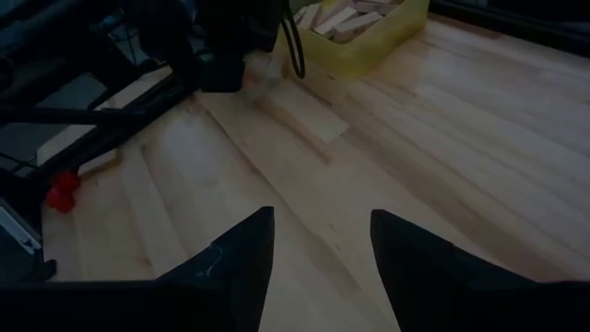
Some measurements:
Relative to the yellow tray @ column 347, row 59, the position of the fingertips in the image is lower.
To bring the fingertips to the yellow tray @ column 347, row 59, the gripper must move 59 millimetres to the right, 49 millimetres up and 357 millimetres forward.
